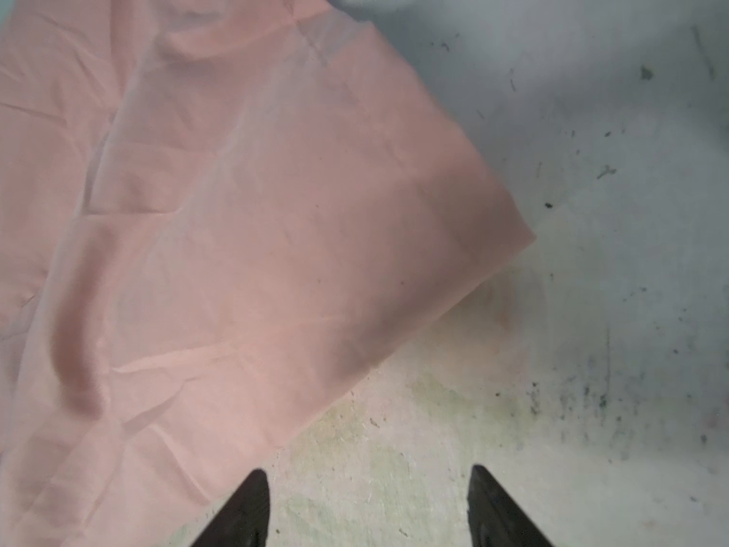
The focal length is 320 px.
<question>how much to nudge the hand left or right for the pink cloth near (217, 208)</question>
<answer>Around 7.1 centimeters left.</answer>
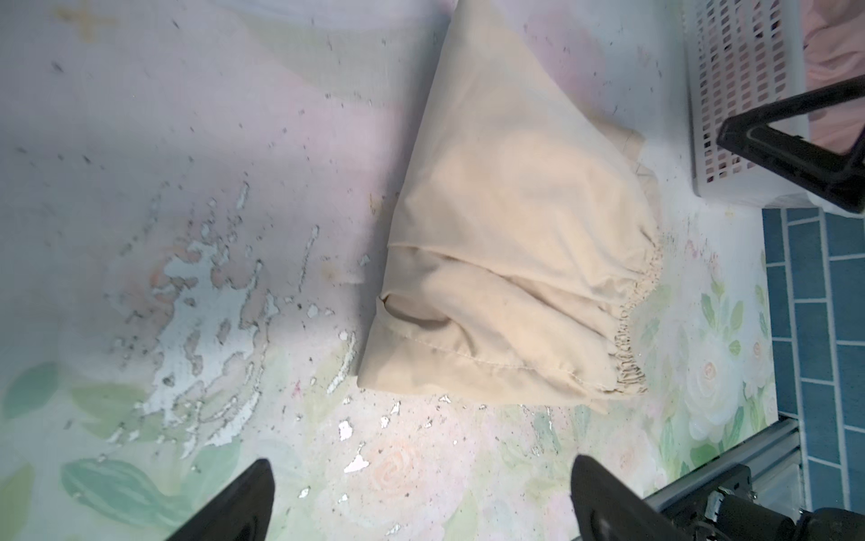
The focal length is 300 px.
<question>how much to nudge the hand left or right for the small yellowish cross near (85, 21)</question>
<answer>Around 16.7 centimeters left.</answer>
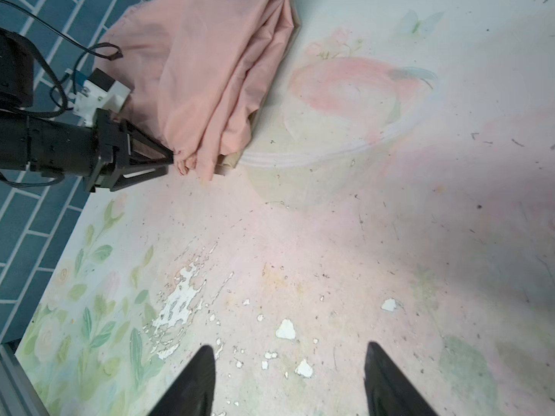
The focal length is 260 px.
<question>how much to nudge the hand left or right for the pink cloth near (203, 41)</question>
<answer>Around 9.8 centimeters left.</answer>
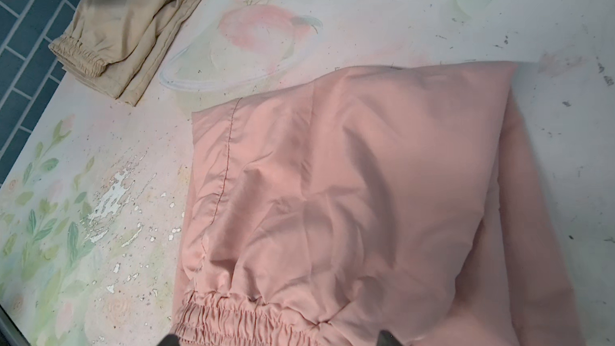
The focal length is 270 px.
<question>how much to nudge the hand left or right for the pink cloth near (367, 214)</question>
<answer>Around 7.7 centimeters right.</answer>
